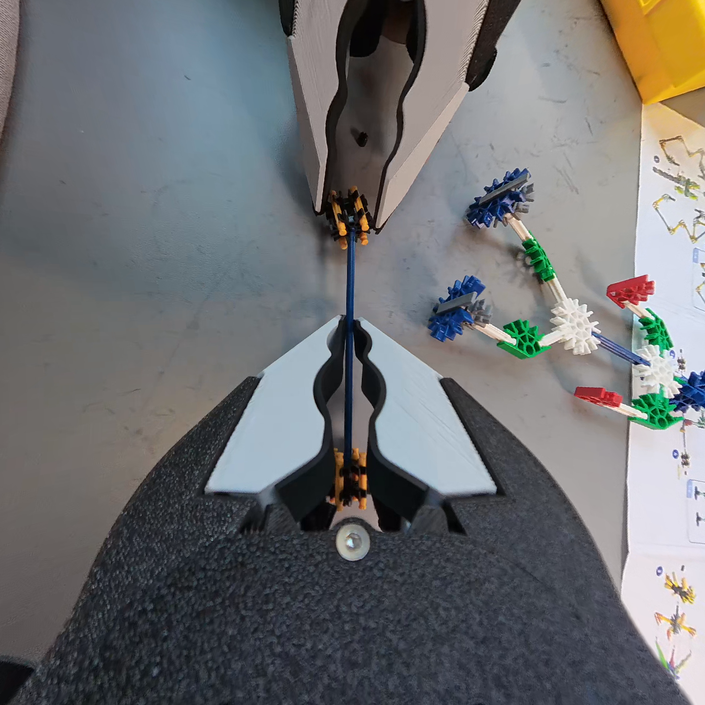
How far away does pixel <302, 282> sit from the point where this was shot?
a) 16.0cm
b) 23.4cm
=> a
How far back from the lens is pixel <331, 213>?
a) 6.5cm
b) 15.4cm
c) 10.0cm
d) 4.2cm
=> b
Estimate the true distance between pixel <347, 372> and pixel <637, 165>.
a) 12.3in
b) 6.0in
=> a
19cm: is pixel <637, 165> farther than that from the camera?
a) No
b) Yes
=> b
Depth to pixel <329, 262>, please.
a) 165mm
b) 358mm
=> a
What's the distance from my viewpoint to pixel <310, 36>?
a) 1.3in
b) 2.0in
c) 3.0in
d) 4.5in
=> d
